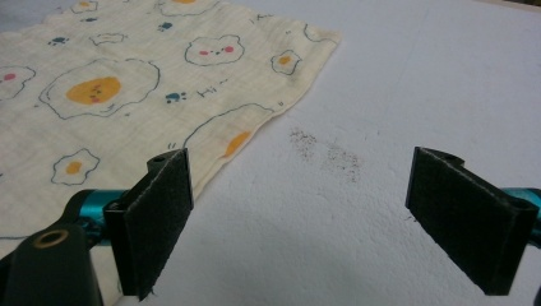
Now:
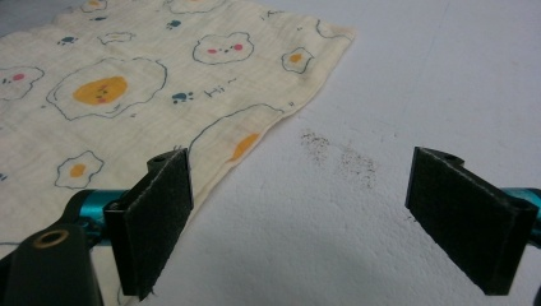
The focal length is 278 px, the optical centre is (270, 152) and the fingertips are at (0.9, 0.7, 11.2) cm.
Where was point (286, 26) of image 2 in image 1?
[275, 29]
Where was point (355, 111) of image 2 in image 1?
[341, 111]
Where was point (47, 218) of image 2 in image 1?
[46, 214]
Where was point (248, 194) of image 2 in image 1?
[240, 189]
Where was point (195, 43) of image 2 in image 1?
[187, 45]
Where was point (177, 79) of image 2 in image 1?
[170, 80]
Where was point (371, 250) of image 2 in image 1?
[356, 239]
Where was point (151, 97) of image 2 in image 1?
[144, 97]
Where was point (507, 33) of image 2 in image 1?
[481, 37]
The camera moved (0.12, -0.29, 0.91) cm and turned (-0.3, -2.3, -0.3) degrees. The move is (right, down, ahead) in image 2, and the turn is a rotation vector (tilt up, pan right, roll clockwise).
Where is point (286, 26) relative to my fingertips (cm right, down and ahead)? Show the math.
In image 1: (275, 29)
Lens distortion: small
With the camera's turn undone = (275, 29) rotated by (0.3, 2.3, 0.3) degrees = (287, 27)
Shift in x = 287 - 286 = 1 px, too small to triangulate
Depth ≈ 26.3 cm
Right of the camera = (x - centre x) × depth / focal length = (286 - 270) × 26.3 / 278 = 1.5 cm
Down from the camera = (y - centre y) × depth / focal length = (26 - 152) × 26.3 / 278 = -11.9 cm
Offset = (right, down, depth) - fingertips = (1.5, -11.9, 26.3) - (0.9, 0.7, 11.2) = (0.6, -12.6, 15.1) cm
Is that point where the fingertips would close? no
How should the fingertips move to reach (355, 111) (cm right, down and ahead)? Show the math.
In image 1: (341, 111)
Lens distortion: small
With the camera's turn undone = (341, 111) rotated by (0.3, 2.3, 0.3) degrees = (353, 109)
Shift in x = 353 - 355 = -2 px, too small to triangulate
Depth ≈ 18.7 cm
Right of the camera = (x - centre x) × depth / focal length = (355 - 270) × 18.7 / 278 = 5.7 cm
Down from the camera = (y - centre y) × depth / focal length = (111 - 152) × 18.7 / 278 = -2.8 cm
Offset = (right, down, depth) - fingertips = (5.7, -2.8, 18.7) - (0.9, 0.7, 11.2) = (4.8, -3.5, 7.5) cm
Is that point where the fingertips would close? no
